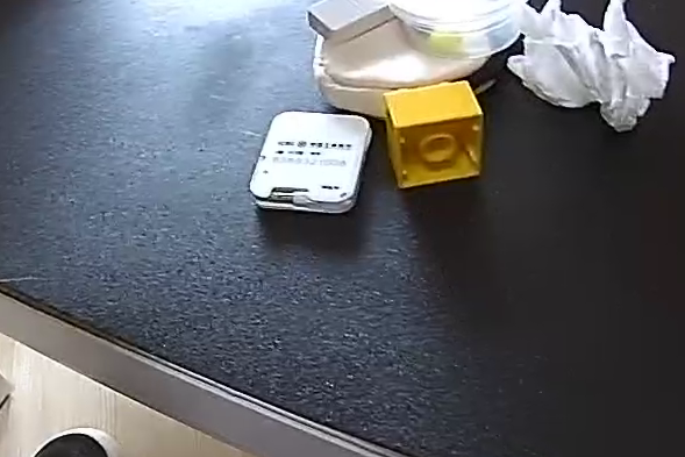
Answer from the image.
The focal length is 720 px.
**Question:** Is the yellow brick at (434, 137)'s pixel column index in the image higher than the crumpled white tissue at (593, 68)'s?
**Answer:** no

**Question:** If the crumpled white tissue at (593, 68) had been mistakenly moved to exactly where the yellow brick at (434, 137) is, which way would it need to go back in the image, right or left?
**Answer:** right

